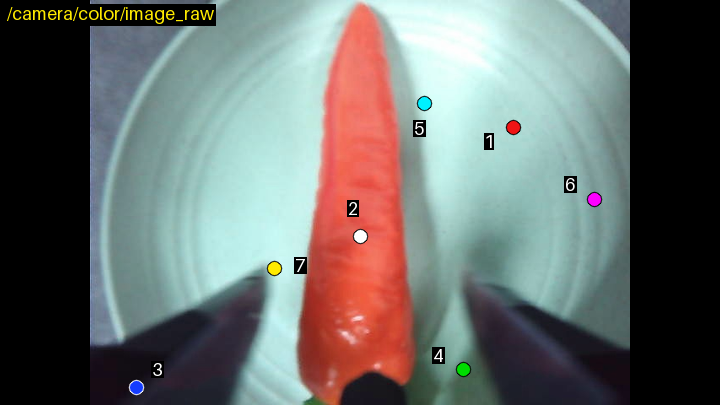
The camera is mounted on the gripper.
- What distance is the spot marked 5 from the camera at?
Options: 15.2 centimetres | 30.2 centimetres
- 15.2 centimetres
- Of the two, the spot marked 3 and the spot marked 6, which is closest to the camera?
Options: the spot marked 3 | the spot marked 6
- the spot marked 3
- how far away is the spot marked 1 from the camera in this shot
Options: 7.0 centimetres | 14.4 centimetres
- 14.4 centimetres
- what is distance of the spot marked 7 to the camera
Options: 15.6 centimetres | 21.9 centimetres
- 15.6 centimetres
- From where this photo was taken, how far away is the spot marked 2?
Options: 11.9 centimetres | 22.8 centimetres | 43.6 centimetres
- 11.9 centimetres
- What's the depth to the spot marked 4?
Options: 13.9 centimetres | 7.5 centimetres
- 13.9 centimetres
